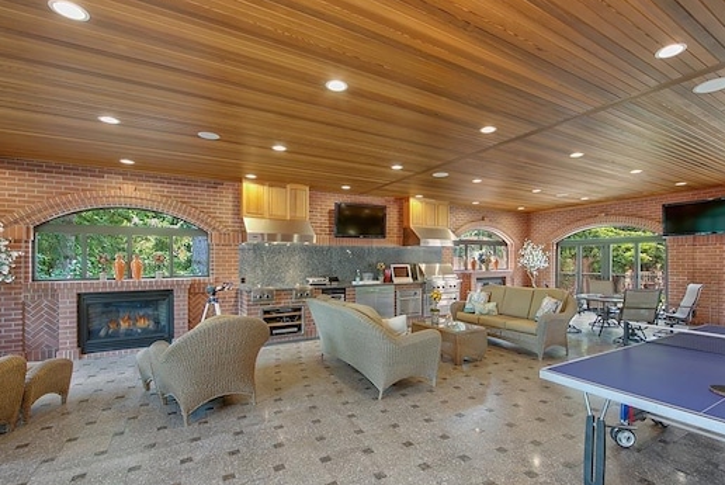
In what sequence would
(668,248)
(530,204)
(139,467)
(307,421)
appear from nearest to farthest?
(139,467) < (307,421) < (668,248) < (530,204)

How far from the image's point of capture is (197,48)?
2529mm

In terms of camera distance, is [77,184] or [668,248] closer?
[77,184]

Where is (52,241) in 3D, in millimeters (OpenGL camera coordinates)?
(-4494, 1, -5805)

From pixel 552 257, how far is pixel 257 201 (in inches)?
311

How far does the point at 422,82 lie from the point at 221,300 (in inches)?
204

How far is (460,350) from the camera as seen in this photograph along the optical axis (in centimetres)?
485

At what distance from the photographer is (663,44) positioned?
2233 millimetres

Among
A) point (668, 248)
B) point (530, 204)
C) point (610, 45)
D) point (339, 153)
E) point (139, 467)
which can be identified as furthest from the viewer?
point (530, 204)

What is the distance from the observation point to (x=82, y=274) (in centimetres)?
597

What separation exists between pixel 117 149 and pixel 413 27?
4218mm

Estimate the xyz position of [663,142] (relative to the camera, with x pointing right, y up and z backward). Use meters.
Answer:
(3.55, 1.17, -4.08)

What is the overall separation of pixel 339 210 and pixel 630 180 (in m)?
5.32

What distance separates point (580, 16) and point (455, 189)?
5108 mm

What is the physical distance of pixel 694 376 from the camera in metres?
1.93

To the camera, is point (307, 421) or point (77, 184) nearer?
point (307, 421)

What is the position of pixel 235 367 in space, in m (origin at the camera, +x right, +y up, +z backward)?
(-1.20, -1.20, -3.58)

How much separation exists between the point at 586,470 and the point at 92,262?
6.85 m

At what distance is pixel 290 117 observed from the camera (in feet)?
12.0

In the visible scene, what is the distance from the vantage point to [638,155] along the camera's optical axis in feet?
15.1

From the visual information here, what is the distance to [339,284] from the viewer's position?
7.23m

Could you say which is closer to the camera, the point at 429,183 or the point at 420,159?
the point at 420,159

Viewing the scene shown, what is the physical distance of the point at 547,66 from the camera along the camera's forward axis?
2551 mm
